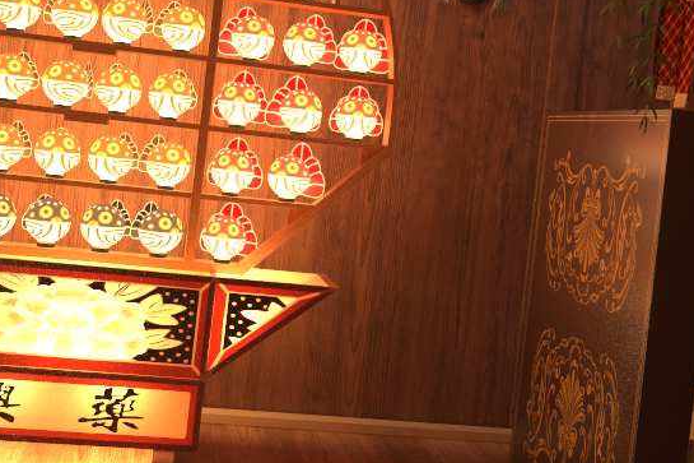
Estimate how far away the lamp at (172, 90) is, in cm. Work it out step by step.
Edge pixels: (152, 107), (191, 81)
Physical span ≈ 15.0 cm
Apparent span = √((191 - 152)² + (107 - 81)²) = 47 px
Focal length ≈ 1130 px
Distance from the camera = focal length × physical span / apparent span = 1130 × 15.0 / 47 = 360.6 cm
